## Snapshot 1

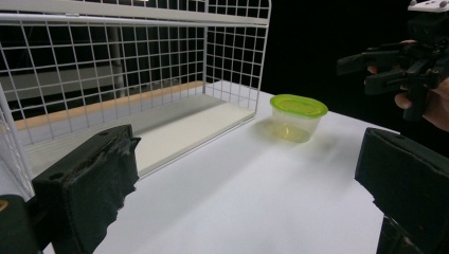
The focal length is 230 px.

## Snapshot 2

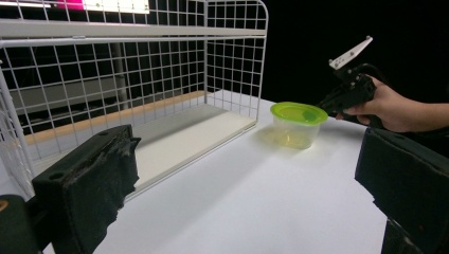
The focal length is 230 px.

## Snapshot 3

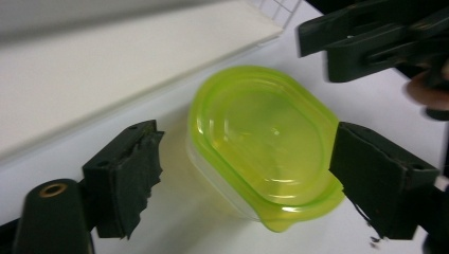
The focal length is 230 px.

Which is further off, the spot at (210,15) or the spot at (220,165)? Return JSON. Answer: {"estimate": "spot at (210,15)"}
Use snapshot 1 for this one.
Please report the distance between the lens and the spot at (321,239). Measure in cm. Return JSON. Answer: {"estimate_cm": 23.4}
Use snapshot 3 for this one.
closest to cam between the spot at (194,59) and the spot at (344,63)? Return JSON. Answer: {"estimate": "spot at (344,63)"}
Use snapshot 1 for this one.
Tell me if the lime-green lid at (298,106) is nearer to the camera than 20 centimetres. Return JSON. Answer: {"estimate": false}
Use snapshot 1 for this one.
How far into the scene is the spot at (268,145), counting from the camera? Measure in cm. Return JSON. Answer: {"estimate_cm": 39.9}
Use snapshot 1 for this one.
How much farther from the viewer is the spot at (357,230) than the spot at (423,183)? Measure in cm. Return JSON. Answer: {"estimate_cm": 18.4}
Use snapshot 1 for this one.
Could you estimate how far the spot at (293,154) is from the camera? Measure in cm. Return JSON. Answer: {"estimate_cm": 37.8}
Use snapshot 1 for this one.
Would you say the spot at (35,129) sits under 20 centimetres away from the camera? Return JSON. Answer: {"estimate": false}
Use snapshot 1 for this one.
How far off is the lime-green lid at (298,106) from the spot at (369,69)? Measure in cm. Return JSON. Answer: {"estimate_cm": 12.5}
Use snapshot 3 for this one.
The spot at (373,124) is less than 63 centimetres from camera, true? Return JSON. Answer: {"estimate": true}
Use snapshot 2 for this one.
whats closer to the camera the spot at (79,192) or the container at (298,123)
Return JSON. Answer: {"estimate": "spot at (79,192)"}
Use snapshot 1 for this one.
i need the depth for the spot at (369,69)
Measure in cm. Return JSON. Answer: {"estimate_cm": 36.2}
